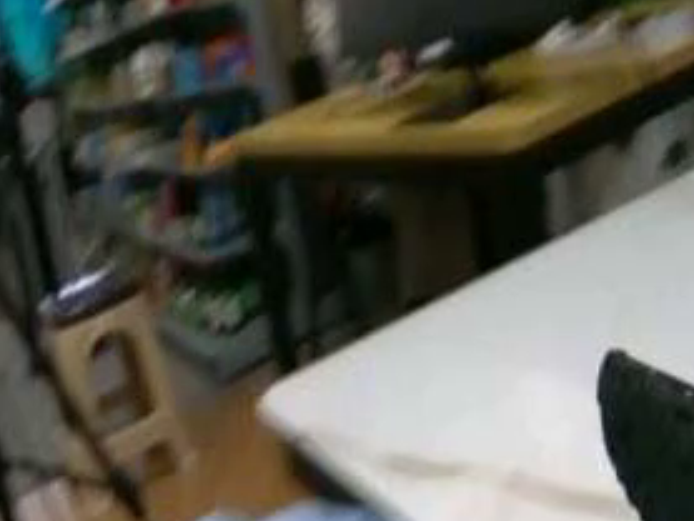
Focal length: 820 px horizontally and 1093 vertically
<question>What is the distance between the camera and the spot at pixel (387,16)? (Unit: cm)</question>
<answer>Estimated at 164.8 cm.</answer>
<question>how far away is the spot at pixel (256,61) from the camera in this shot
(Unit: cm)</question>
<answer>The spot at pixel (256,61) sits about 297.3 cm away.</answer>
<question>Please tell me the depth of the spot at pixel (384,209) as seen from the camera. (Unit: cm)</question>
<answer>Around 244.6 cm.</answer>
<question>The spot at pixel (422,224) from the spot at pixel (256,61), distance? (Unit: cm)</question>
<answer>96.7 cm</answer>
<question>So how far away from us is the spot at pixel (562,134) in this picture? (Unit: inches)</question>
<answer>The camera is 54.0 in from the spot at pixel (562,134).</answer>
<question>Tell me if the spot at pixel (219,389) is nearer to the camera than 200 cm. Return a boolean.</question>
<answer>false</answer>
